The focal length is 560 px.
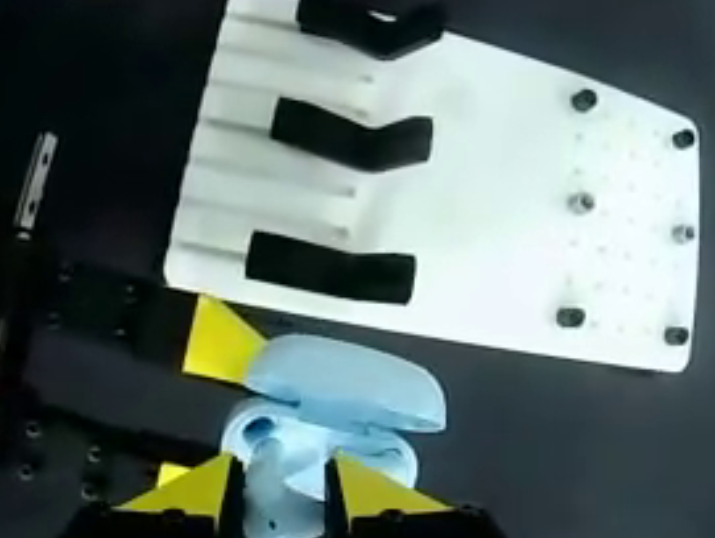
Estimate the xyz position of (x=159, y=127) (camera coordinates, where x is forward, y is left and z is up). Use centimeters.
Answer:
(25.0, 9.4, 6.8)

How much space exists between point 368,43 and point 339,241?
97 mm

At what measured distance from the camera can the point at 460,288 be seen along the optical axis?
267 mm

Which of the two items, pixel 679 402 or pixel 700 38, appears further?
pixel 700 38

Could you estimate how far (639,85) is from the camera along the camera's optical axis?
1.016ft

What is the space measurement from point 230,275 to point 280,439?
0.131 meters

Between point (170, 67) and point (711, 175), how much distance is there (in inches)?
13.28

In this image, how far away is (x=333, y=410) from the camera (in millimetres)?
127

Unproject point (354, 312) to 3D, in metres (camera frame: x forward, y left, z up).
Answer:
(0.257, 0.001, -0.020)

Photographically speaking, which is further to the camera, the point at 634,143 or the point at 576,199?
the point at 634,143

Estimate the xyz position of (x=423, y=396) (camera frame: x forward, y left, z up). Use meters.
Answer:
(0.129, -0.016, -0.030)

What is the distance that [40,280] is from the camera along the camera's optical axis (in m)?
0.135

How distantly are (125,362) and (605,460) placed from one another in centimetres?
25.9

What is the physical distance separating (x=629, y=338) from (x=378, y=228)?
0.512 ft

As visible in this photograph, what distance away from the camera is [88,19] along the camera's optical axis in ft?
0.809

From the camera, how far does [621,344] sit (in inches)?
11.19

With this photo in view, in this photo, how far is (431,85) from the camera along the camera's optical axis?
0.274 metres

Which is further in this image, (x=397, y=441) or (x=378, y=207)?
(x=378, y=207)

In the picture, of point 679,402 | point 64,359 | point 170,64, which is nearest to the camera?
point 64,359

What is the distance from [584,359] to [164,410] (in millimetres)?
215

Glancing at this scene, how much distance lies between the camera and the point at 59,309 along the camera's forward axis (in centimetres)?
13.6

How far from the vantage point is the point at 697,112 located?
31.9 cm

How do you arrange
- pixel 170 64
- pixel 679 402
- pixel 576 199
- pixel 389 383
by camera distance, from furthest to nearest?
pixel 679 402 → pixel 576 199 → pixel 170 64 → pixel 389 383
